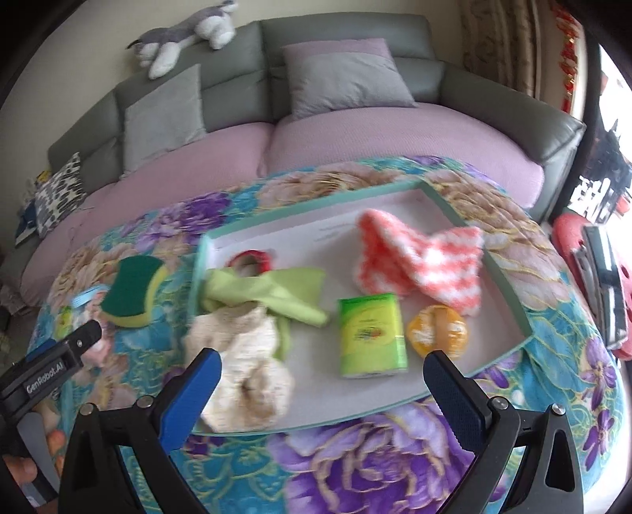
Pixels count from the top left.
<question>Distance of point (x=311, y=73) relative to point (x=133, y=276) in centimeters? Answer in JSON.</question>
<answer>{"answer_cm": 76.5}</answer>
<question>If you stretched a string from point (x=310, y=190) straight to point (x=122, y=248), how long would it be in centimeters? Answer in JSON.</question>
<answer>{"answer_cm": 37.4}</answer>
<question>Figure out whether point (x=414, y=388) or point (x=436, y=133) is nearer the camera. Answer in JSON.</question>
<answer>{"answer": "point (x=414, y=388)"}</answer>
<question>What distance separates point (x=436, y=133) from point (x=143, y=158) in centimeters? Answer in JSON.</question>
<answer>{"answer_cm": 96.3}</answer>
